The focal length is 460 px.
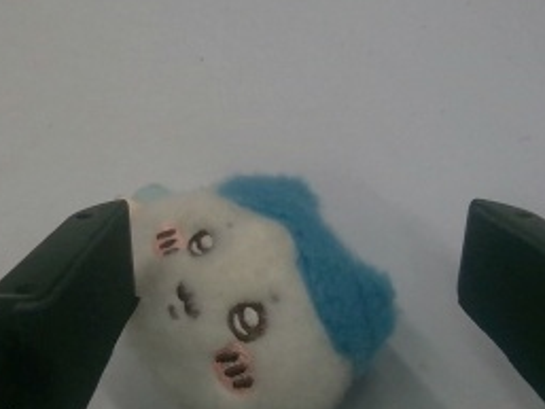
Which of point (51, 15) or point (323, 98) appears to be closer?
point (323, 98)

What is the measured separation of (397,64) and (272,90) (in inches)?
2.16

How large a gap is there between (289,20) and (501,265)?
15.7cm

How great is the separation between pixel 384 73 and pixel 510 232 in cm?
12.0

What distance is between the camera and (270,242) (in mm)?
82

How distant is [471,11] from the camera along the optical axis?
0.714 ft

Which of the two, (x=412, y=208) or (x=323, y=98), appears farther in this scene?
(x=323, y=98)

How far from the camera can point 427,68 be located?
0.192 metres

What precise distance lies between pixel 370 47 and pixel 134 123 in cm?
10.5

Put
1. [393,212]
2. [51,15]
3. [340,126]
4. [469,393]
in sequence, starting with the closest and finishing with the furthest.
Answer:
[469,393]
[393,212]
[340,126]
[51,15]

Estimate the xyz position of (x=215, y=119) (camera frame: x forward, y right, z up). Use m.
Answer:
(0.169, -0.021, 0.031)

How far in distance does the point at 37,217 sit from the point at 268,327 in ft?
0.323

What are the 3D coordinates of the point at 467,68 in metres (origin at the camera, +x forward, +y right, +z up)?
(0.193, 0.080, 0.056)

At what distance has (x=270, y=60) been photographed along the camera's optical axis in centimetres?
19.1

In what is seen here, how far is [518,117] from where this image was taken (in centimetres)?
17.8

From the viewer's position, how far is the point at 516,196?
156 millimetres

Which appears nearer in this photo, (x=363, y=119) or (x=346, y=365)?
(x=346, y=365)

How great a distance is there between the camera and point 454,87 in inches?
7.32

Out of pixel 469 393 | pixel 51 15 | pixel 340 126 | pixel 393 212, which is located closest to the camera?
pixel 469 393

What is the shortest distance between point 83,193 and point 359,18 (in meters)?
0.145

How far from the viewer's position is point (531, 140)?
0.561 feet

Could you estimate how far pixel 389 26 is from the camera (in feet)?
0.681

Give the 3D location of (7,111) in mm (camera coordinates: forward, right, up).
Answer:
(167, -100, 35)
